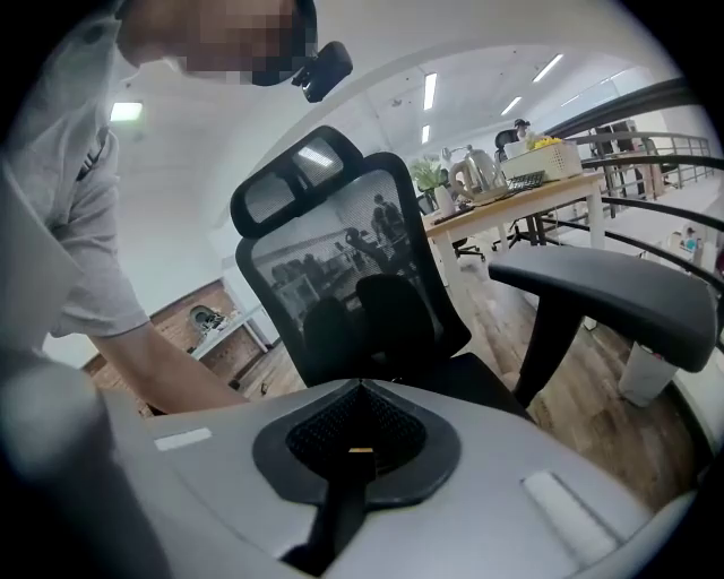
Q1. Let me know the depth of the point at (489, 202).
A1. From where the picture was taken, the point at (489, 202) is about 18.6 inches away.

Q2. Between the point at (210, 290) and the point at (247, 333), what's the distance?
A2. As the crow flies, the point at (210, 290) to the point at (247, 333) is 33.7 inches.

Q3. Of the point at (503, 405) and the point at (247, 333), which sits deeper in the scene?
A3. Looking at the point at (503, 405) and the point at (247, 333), the one further back is the point at (247, 333).

